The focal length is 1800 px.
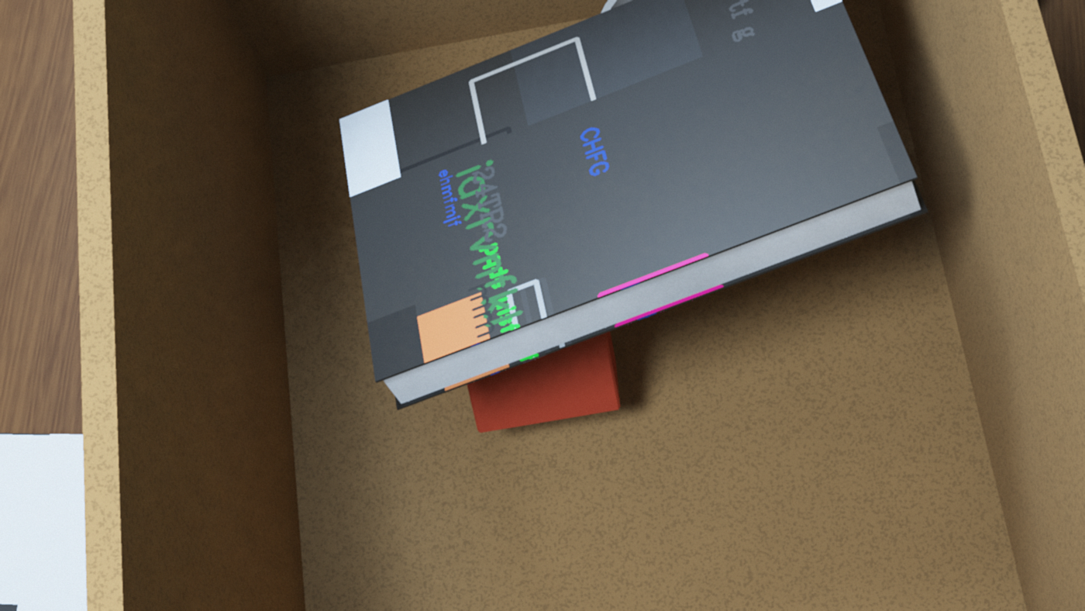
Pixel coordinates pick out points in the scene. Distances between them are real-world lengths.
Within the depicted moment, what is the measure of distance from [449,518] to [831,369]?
0.167 m

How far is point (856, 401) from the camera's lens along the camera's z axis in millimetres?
726

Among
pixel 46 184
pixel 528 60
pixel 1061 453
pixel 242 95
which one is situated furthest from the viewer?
pixel 46 184

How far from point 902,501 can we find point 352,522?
22.2 centimetres

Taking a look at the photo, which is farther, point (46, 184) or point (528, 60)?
point (46, 184)

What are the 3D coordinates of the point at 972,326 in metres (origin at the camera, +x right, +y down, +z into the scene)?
(0.167, 0.008, 0.697)

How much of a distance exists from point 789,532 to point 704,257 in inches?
5.90

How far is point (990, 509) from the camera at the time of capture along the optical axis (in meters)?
0.702

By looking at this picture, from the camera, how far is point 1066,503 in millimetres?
575

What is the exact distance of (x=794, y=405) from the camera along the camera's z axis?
729 millimetres

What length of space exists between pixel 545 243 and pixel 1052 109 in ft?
0.626

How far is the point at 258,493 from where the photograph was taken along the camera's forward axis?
67.9cm

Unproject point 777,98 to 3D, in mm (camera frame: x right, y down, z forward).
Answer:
(84, -74, 641)

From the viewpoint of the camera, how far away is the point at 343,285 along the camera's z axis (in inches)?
30.65

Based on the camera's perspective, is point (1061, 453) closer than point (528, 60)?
Yes

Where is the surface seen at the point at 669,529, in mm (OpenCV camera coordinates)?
(51, 89, 716)

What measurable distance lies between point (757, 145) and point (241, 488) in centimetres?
22.4

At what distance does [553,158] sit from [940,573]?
0.721ft

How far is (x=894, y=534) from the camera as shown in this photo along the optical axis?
0.703m

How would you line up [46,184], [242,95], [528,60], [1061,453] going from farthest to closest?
[46,184]
[242,95]
[528,60]
[1061,453]

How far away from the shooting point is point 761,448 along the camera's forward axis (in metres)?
0.724

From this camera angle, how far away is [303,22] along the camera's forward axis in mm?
790

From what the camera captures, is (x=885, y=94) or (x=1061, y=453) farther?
(x=885, y=94)
